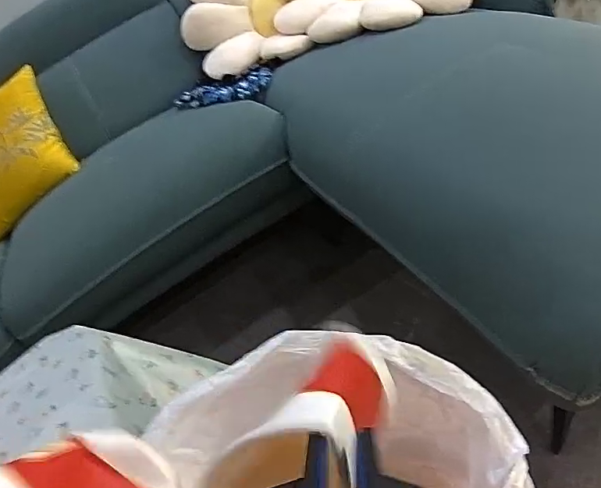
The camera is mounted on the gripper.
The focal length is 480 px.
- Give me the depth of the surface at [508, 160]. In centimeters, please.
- About 53.3cm.
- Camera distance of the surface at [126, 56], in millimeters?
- About 1293mm.
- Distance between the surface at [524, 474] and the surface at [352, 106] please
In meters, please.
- About 0.689m.
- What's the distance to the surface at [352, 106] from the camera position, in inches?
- About 31.7in.
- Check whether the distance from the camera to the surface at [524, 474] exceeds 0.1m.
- Yes.
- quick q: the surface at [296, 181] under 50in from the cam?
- Yes.
